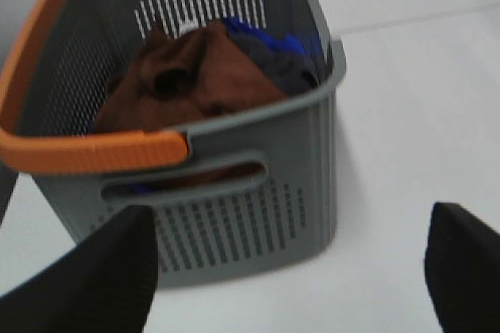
side offset from the gripper to the orange handle at (116, 151): Left 11 cm
tool tip to the grey basket at (266, 220): 30 cm
TCP advance needed to reach the orange handle at (116, 151): 20 cm
